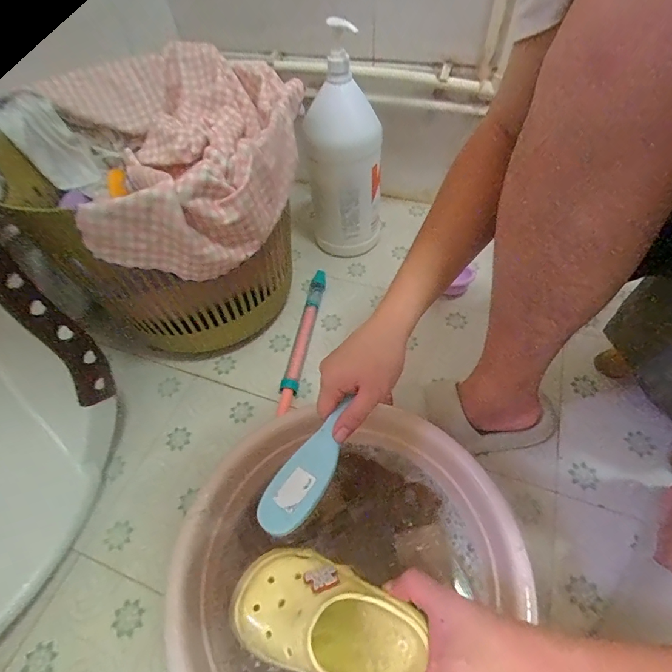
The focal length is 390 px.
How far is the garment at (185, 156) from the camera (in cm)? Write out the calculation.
Edge pixels: (34, 90), (303, 90)
Actual span ~ 38.8 cm
Span in the image = 303 - 34 = 269 px
Distance = focal length * actual span / span in the image = 390 * 38.8 / 269 = 56.3 cm
